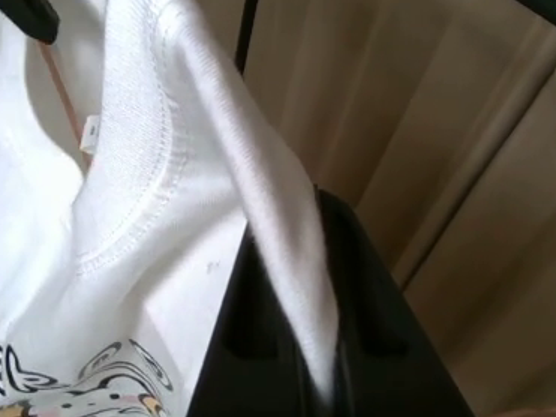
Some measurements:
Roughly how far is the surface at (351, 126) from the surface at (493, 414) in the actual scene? approximately 69.3 centimetres
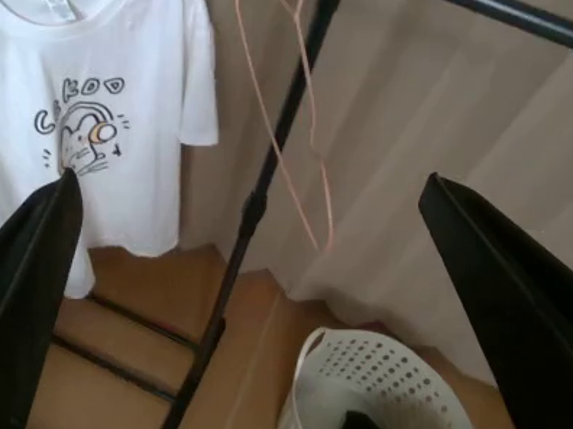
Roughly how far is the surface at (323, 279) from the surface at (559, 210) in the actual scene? approximately 68.3 centimetres
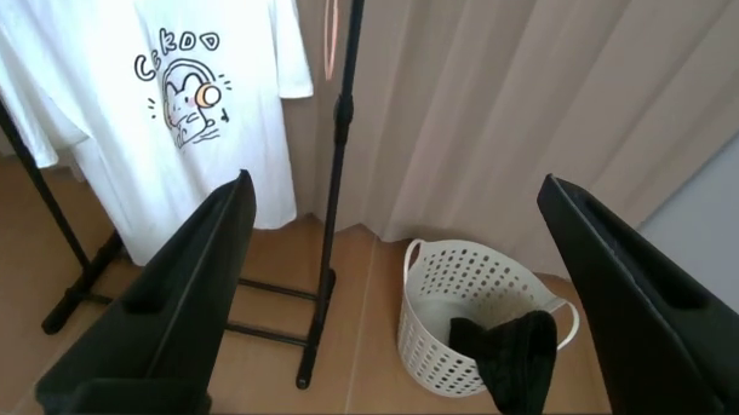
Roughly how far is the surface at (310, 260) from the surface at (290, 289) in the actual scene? approximately 16.5 centimetres
